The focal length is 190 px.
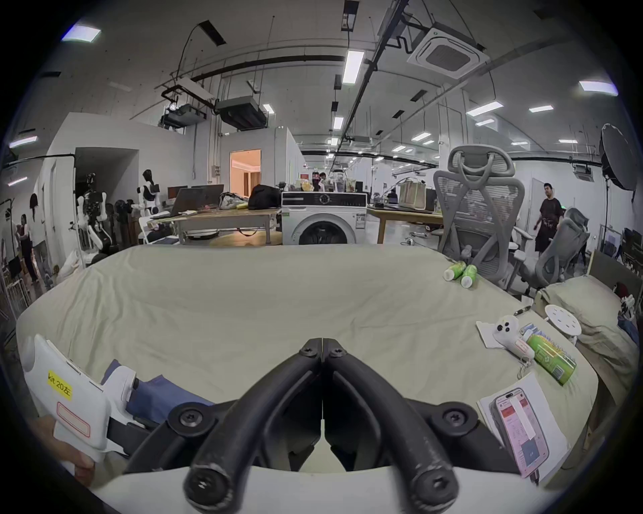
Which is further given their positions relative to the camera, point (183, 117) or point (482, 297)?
point (183, 117)

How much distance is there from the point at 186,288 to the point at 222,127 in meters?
7.18

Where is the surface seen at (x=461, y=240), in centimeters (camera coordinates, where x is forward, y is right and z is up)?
(84.9, 75.6, 9.2)

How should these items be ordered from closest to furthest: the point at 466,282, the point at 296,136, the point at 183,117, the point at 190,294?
the point at 190,294 < the point at 466,282 < the point at 183,117 < the point at 296,136

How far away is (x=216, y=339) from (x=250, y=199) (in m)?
1.09

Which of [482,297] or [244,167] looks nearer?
[482,297]

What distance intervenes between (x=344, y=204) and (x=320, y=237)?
0.29 meters

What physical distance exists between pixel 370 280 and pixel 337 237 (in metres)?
0.82

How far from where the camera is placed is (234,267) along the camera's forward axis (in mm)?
661

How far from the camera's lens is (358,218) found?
4.196ft

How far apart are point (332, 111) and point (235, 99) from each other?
13.240ft

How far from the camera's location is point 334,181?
4.450 feet

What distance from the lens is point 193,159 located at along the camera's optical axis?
15.085 feet

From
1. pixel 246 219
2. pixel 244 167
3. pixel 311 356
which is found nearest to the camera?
pixel 311 356

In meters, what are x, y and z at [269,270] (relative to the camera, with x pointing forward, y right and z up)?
(0.640, -0.181, -0.048)

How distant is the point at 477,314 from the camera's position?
37.1cm

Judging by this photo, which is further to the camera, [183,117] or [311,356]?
[183,117]

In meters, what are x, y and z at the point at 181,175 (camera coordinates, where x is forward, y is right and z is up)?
(4.349, -4.178, 2.440)

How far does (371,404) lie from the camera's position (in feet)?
0.17

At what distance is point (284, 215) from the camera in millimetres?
1261

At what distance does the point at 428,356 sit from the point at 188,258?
0.94 metres

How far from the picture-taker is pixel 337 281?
567mm

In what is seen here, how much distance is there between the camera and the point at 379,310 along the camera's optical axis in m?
0.42
